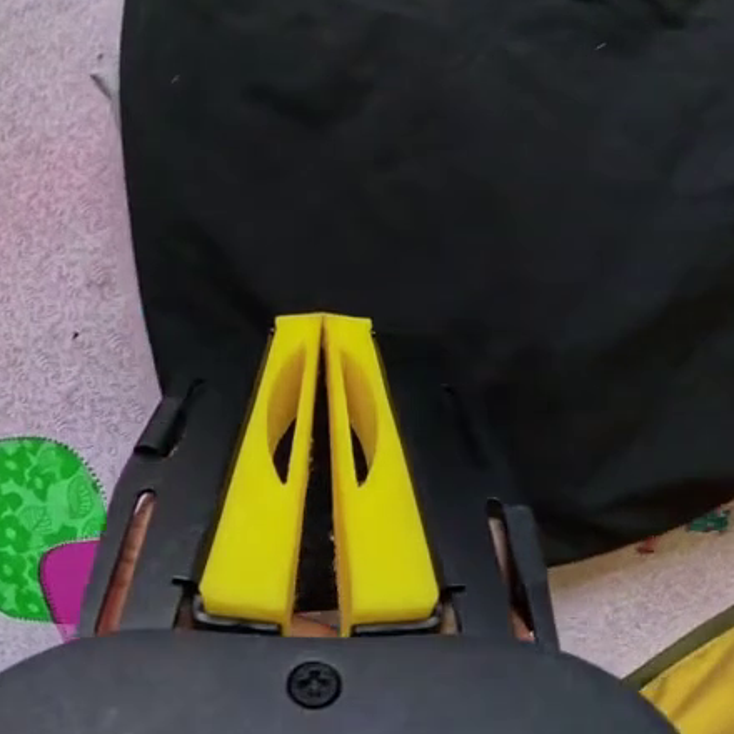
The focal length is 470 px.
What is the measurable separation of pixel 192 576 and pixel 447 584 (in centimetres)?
3.8

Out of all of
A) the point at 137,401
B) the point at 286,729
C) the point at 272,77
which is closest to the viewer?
the point at 286,729

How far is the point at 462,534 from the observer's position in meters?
0.075

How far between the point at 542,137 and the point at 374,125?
0.074 m

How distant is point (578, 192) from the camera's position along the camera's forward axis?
0.613 feet

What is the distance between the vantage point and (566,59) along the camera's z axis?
0.179 m

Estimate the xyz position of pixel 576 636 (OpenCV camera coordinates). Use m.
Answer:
(0.127, 0.158, 0.240)

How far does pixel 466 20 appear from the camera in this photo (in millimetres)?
171

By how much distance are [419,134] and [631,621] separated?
11.67 inches

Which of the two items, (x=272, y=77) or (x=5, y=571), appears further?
(x=5, y=571)

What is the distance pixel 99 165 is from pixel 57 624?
27.7cm

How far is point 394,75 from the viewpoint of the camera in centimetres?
17.2

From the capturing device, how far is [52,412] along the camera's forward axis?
21.7cm

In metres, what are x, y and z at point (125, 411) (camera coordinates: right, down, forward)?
(-0.123, 0.024, 0.219)

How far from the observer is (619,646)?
0.244m

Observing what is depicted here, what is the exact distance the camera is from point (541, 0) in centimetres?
17.4

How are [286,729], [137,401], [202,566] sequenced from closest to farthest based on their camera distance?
[286,729], [202,566], [137,401]

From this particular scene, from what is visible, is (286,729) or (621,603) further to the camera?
(621,603)

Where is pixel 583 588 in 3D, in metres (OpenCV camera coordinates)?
(0.125, 0.125, 0.238)

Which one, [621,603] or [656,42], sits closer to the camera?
[656,42]

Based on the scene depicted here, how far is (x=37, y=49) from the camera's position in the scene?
0.193m

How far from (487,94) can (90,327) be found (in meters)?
0.221

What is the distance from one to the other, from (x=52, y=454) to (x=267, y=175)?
189mm
